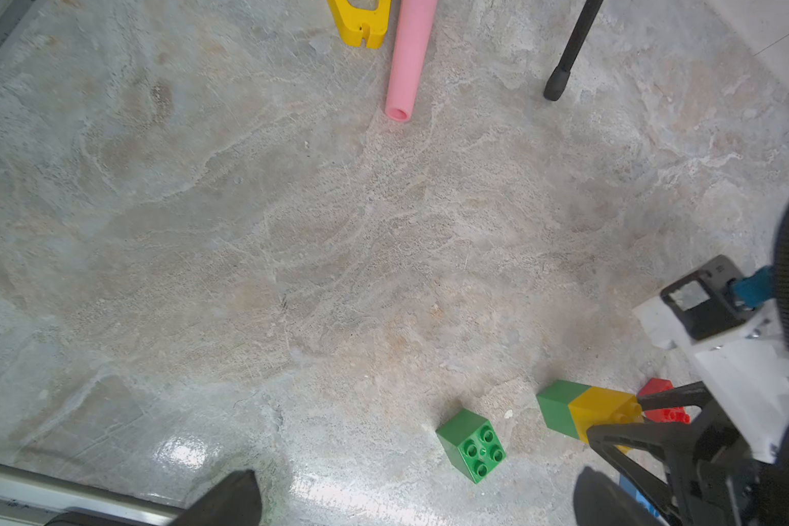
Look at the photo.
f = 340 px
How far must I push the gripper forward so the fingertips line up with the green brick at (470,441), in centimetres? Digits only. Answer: 11
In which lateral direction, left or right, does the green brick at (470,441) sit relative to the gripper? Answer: right
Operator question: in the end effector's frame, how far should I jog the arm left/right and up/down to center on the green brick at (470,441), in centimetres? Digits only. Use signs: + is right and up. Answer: 4, -11
